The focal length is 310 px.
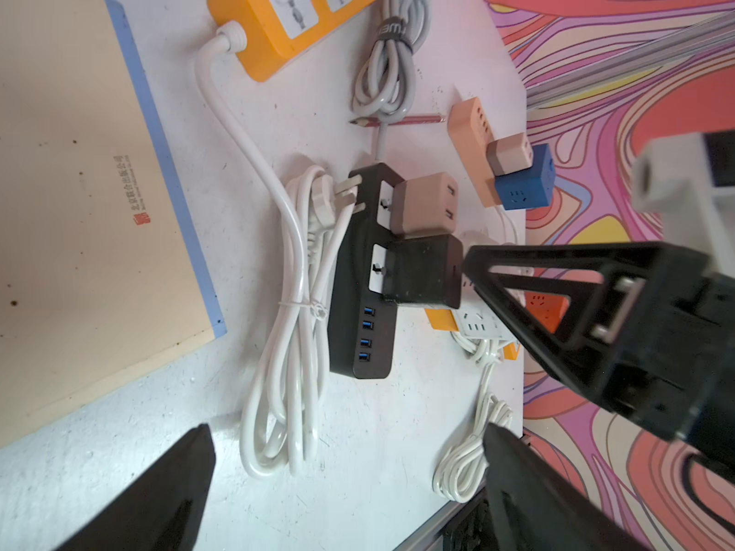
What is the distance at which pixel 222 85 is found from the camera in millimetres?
173

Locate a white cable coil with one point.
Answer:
[293,334]

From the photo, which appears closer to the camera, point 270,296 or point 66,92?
point 66,92

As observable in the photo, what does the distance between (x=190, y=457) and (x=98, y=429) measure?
85 millimetres

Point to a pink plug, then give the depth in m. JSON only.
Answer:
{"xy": [425, 205], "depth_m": 0.238}

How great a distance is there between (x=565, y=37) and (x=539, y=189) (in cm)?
40.9

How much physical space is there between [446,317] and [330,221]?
0.20 meters

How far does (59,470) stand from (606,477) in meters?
0.80

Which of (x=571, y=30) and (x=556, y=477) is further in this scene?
(x=571, y=30)

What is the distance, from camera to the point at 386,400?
295 mm

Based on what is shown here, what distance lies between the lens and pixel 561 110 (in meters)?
0.73

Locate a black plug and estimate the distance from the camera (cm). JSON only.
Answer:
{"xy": [423, 272], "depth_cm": 22.8}

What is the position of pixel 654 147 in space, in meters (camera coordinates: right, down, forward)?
(0.160, -0.067, 0.183)

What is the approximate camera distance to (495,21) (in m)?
0.59

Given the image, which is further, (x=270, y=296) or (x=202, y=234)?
(x=270, y=296)

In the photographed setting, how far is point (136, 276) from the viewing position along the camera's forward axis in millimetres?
140

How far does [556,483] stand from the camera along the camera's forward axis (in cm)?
7.3

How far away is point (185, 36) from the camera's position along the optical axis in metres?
0.16

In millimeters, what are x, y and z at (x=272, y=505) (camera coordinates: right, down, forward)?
(-63, 141, 199)

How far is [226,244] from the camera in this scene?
0.17 metres
